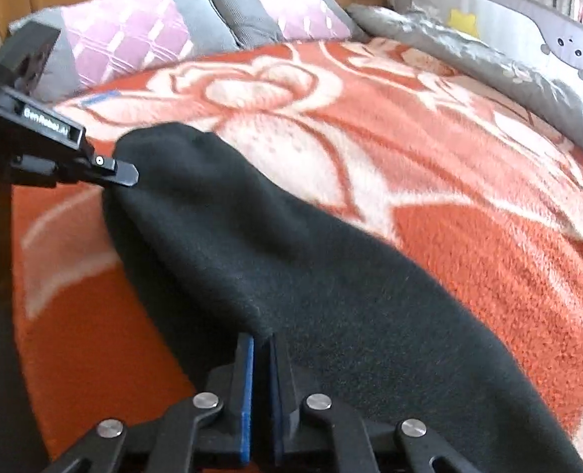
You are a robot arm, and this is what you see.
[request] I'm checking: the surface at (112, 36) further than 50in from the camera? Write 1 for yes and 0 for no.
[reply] 0
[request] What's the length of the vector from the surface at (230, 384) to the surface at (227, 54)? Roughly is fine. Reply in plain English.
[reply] Approximately 34in.
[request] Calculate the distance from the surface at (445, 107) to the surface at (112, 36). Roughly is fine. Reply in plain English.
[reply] 32in
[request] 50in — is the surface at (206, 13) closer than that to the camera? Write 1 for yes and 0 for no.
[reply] 1
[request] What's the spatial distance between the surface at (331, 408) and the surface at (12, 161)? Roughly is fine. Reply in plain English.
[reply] I get 10in.
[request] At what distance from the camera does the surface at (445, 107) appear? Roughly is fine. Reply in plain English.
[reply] Roughly 21in from the viewpoint.
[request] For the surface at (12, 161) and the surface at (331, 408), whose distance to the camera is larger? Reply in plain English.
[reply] The surface at (12, 161) is the more distant one.
